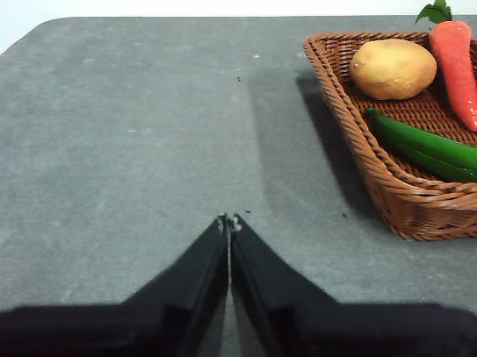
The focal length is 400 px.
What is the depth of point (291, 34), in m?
0.65
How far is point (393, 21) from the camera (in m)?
0.70
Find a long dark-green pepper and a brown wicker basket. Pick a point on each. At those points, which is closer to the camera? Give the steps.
Long dark-green pepper: pixel (437, 149), depth ≈ 31.0 cm
Brown wicker basket: pixel (380, 167), depth ≈ 25.3 cm
Comparison: 25.3 < 31.0
Answer: brown wicker basket
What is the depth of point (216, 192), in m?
0.32
